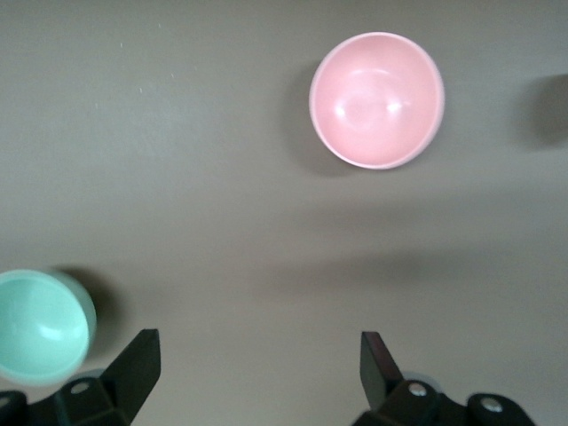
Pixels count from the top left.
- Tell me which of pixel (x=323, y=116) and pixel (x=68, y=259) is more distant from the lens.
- pixel (x=68, y=259)
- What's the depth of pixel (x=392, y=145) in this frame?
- 386 millimeters
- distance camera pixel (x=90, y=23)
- 393 millimeters
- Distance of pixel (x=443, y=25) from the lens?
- 390 millimeters
